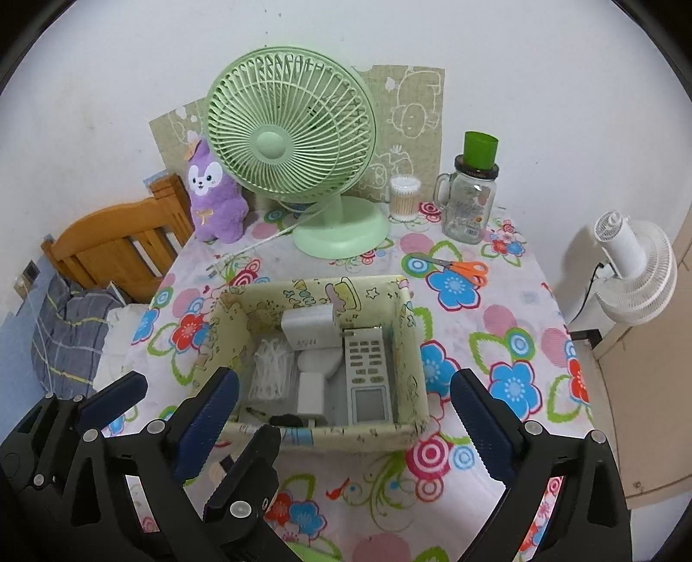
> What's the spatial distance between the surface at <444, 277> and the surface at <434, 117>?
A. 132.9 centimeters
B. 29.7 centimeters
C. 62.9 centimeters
B
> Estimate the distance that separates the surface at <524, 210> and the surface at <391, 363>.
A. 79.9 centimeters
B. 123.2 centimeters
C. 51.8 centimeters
C
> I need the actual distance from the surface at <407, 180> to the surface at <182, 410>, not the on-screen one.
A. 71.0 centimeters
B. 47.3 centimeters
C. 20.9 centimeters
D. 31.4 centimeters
B
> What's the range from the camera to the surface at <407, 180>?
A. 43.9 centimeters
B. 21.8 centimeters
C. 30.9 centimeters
A
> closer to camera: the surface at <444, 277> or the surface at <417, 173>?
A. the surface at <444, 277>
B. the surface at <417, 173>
A
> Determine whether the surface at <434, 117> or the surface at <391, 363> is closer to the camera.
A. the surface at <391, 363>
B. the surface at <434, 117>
A
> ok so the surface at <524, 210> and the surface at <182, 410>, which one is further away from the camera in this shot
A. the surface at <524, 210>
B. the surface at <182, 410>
A
